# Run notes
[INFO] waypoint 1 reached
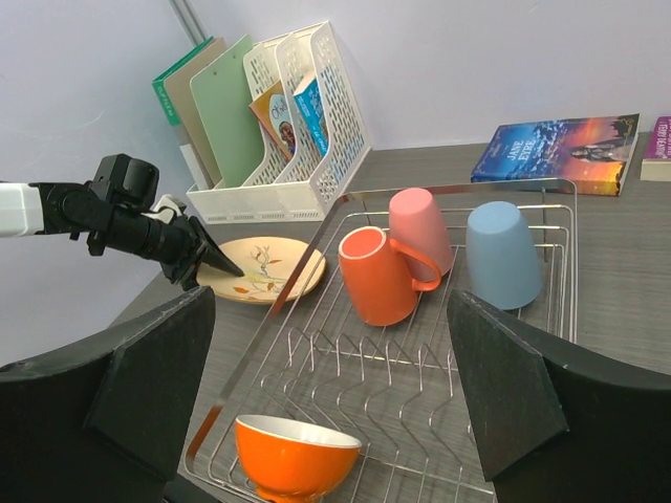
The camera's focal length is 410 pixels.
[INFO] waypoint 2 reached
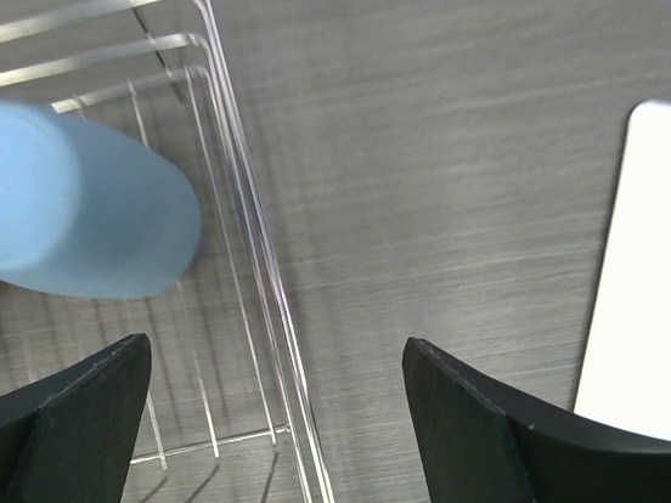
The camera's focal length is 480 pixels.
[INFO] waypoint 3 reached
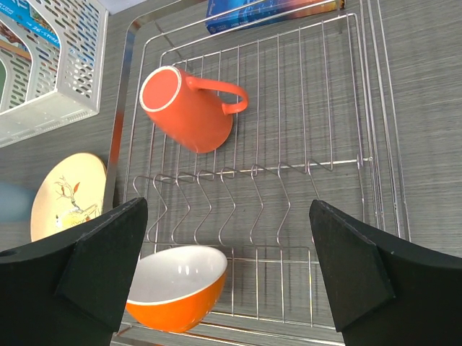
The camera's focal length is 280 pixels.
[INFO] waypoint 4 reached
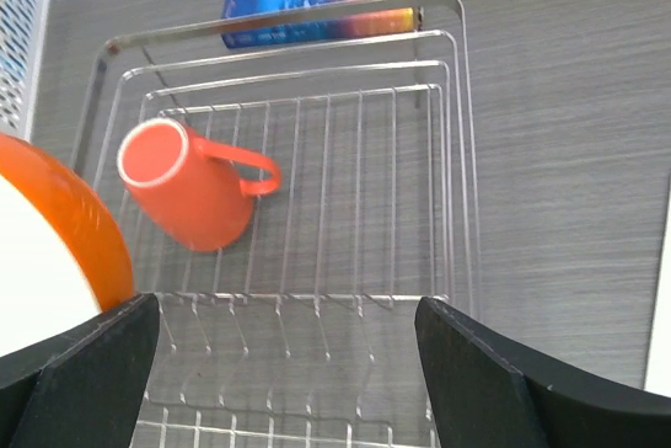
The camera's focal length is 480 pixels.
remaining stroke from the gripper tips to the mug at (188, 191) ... 175 mm
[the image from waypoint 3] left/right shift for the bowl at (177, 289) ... left by 57 mm
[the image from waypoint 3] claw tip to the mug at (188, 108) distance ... 187 mm
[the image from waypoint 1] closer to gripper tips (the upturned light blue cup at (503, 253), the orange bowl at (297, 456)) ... the orange bowl
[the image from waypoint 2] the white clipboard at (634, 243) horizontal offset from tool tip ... right by 198 mm
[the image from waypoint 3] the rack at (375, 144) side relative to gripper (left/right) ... right
